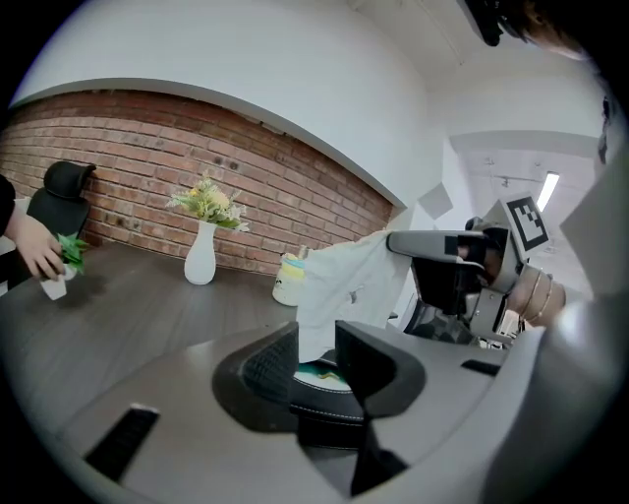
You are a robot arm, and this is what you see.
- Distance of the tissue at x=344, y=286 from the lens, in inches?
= 6.2
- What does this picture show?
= A wide-angle gripper view shows a dark tabletop with flowers in a vase, a white sheet of thin material held by another gripper, and a hand with a small potted plant, in front of a brick wall.
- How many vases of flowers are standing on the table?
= One
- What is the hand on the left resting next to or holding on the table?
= It is at a small green plant in a white pot.
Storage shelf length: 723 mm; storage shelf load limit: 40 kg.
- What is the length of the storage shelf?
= 723 mm
